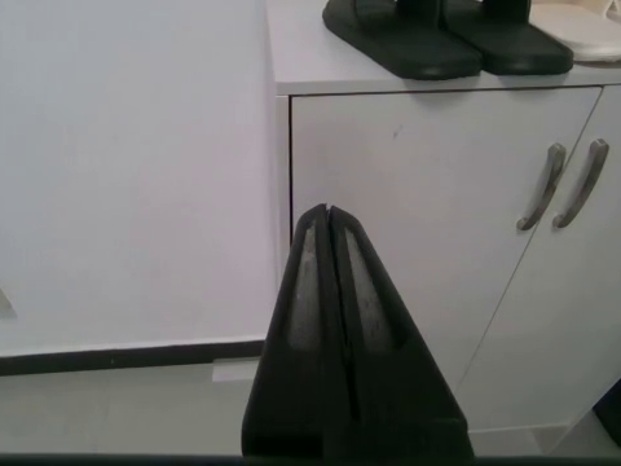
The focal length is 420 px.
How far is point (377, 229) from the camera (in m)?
0.40
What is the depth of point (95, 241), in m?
0.72
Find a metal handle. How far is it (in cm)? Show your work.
Position in the image: (598, 153)
Edge pixels: (561, 228), (604, 141)
Apparent span = sqrt((604 - 561)^2 + (228 - 141)^2) = 97 px
Physical span ≈ 9.0 cm
Distance from the camera = focal length * physical span / apparent span = 420 * 9.0 / 97 = 39.0 cm
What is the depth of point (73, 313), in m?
0.83
